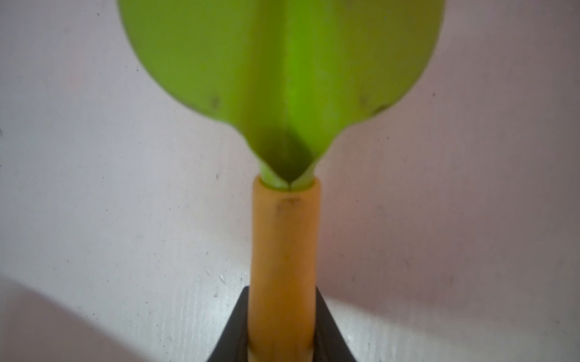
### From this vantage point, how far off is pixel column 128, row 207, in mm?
The camera is 126 millimeters from pixel column 128, row 207.

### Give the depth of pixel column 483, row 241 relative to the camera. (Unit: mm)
Approximately 89 millimeters.

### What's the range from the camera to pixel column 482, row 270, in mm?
Roughly 90 millimeters from the viewpoint.

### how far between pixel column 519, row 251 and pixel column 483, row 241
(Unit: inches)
Approximately 0.5 inches.

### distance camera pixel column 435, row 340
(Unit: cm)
I'd say 9.5 centimeters.

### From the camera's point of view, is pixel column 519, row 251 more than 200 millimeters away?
no

